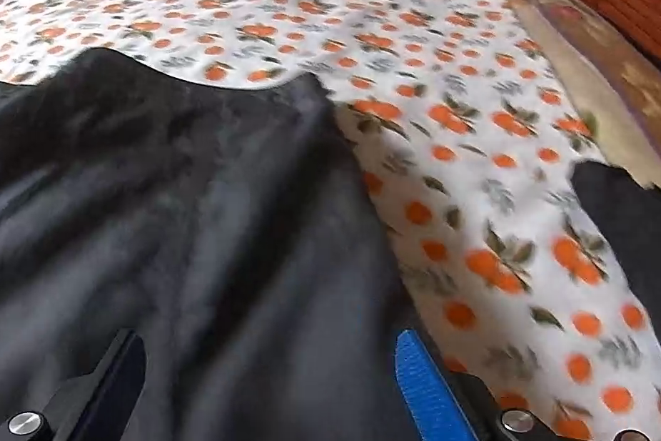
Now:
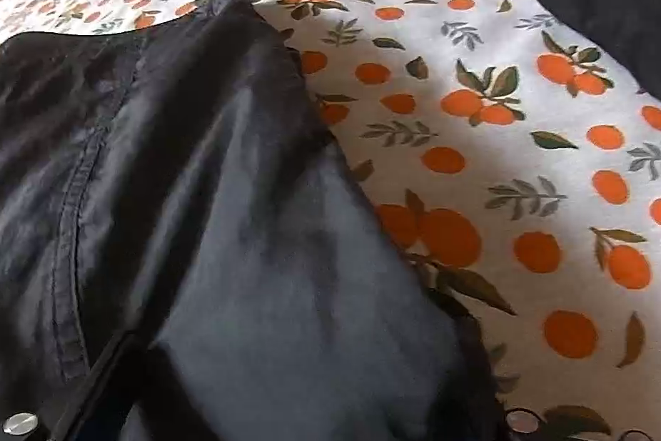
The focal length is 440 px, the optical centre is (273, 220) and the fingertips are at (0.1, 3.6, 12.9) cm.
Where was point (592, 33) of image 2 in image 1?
[605, 230]
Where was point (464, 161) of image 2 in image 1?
[474, 319]
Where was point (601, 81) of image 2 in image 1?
[598, 272]
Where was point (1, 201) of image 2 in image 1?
[80, 244]
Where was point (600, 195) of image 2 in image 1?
[569, 372]
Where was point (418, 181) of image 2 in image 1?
[437, 329]
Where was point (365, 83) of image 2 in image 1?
[410, 222]
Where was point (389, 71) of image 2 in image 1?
[431, 215]
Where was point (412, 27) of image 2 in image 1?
[458, 174]
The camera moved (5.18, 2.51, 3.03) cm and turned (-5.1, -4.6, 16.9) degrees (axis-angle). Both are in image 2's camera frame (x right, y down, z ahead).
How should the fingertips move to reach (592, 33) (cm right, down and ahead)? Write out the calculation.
Match in image 1: (605, 230)
Lens distortion: large, but it has little effect on this depth
Corrected for the turn = (605, 230) rotated by (5.1, 4.6, -16.9) degrees = (650, 80)
Disparity in x = 650 - 592 = 58 px
Pixels from centre = 650 - 273 = 377 px
Depth = (focal length × move right - pixels from centre × move ahead) / disparity = (440 × 5.18 - 377 × 3.03) / 58 = (2279.2 - 1142.31) / 58 = 1136.89 / 58 = 19.6 cm
Right of the camera ≈ 19.4 cm
Down from the camera ≈ -11.3 cm
From the fingertips = (right, down, depth) - fingertips = (19.4, -11.3, 19.6) - (0.1, 3.6, 12.9) = (19.3, -14.9, 6.7) cm
Between the fingers? no
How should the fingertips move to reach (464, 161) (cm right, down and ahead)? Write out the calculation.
Match in image 1: (474, 319)
Lens distortion: too large to triangulate
Depth by eye ≈ 18.4 cm
Right of the camera ≈ 8.6 cm
Down from the camera ≈ -2.7 cm
From the fingertips = (right, down, depth) - fingertips = (8.6, -2.7, 18.4) - (0.1, 3.6, 12.9) = (8.5, -6.3, 5.5) cm
Between the fingers? no
